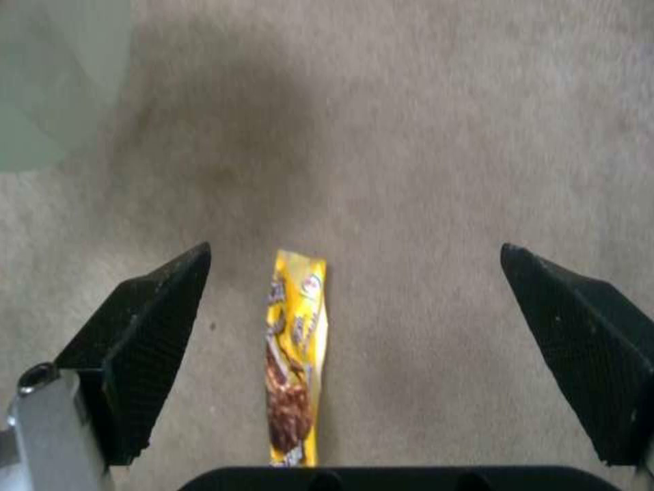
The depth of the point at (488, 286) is 399 millimeters.
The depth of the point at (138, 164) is 426 millimeters.
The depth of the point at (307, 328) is 377 millimeters.
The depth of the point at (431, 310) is 388 millimeters.
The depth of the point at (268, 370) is 345 millimeters.
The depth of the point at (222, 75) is 470 millimeters.
